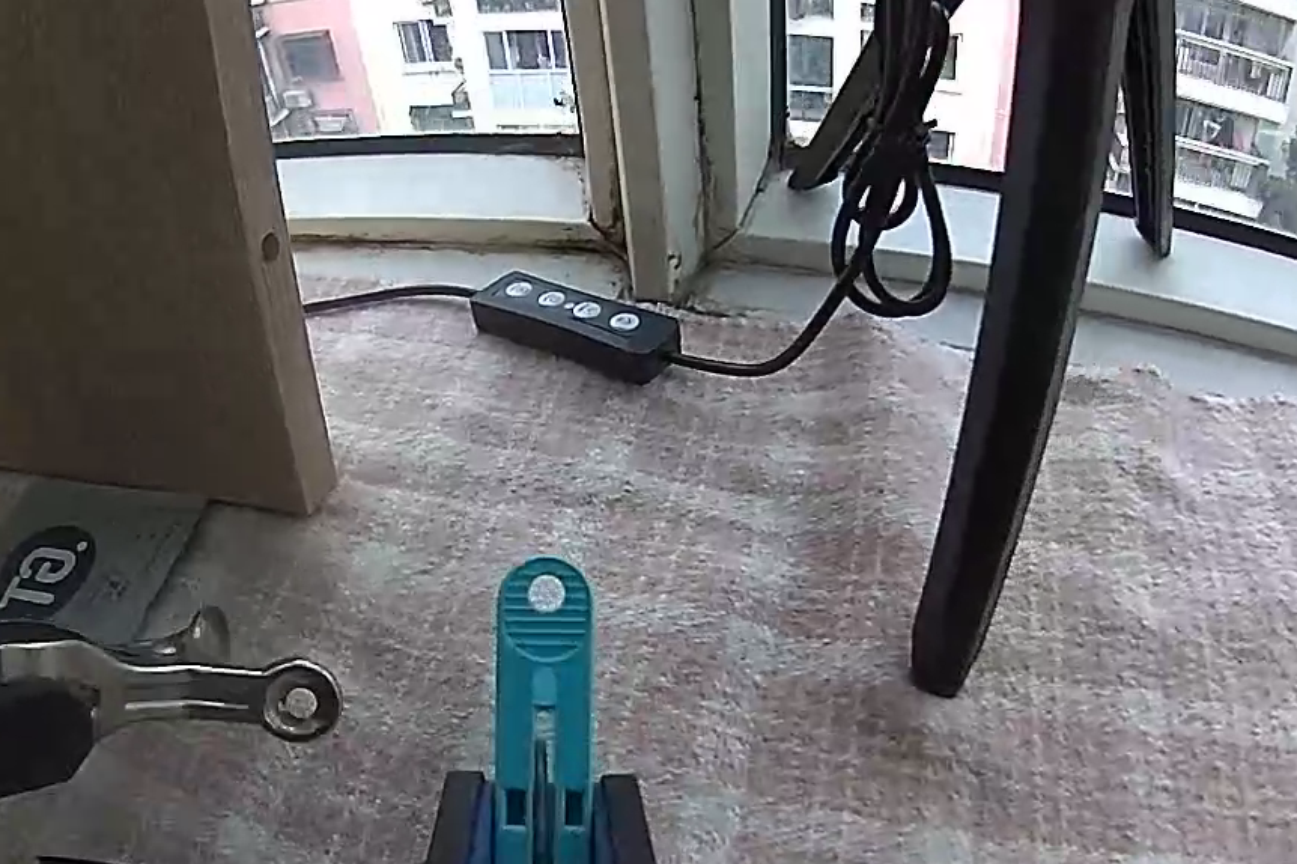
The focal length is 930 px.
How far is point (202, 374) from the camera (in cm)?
22.5
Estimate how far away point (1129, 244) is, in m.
0.253
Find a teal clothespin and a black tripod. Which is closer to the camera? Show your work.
Teal clothespin: at (540, 714), depth ≈ 11.8 cm
Black tripod: at (1019, 339), depth ≈ 15.2 cm
Depths: 11.8 < 15.2
Closer: teal clothespin
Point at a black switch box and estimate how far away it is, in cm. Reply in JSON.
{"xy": [574, 322], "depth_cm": 26.5}
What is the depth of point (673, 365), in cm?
26.7
